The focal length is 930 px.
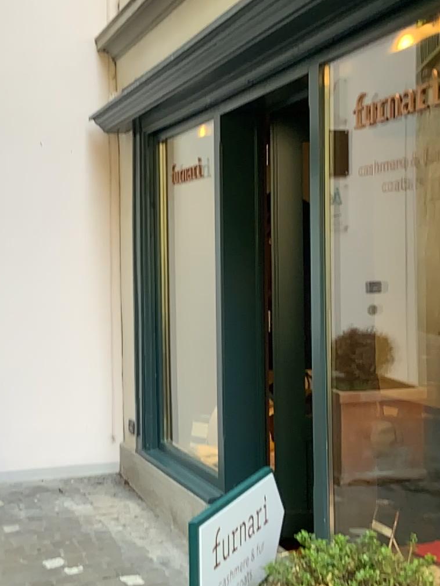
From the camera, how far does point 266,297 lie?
4.36m

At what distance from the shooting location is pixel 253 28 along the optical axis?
10.5 feet

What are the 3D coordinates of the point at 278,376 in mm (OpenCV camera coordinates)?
(272, 384, 4338)

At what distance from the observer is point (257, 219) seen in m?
4.27

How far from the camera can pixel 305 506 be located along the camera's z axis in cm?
431

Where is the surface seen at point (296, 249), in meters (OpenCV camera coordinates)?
(0.34, -0.20, 4.22)

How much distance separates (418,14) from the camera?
2.65 m

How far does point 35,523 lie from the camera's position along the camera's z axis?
4.68 m

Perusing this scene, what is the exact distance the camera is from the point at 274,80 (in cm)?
357

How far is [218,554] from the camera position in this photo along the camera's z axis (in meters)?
1.78

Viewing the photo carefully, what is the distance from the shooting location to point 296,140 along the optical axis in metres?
4.25
